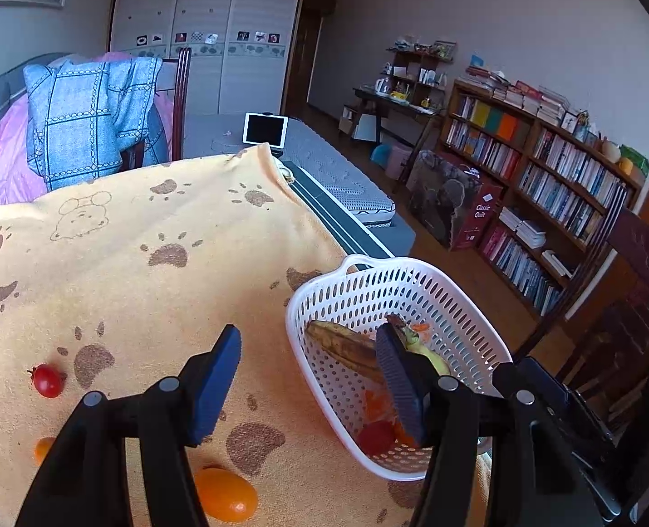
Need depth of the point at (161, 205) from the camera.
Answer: roughly 0.334 meters
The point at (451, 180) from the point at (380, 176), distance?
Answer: roughly 1.016 meters
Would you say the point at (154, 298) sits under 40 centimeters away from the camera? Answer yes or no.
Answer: yes
